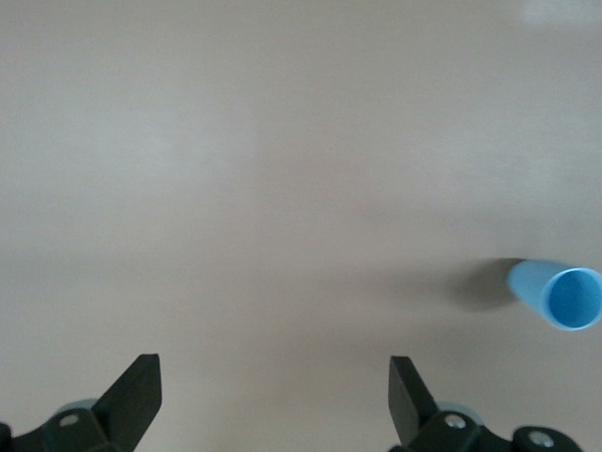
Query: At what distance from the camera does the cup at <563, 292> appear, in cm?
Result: 51.8 cm.
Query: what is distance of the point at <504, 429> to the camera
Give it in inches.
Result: Roughly 23.2 in.
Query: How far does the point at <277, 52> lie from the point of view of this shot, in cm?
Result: I'd estimate 52.6 cm.
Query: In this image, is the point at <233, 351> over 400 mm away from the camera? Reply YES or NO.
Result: YES
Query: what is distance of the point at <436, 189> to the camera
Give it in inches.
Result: It's about 21.6 in away.
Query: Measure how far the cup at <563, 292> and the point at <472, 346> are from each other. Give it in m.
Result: My estimate is 0.144 m.
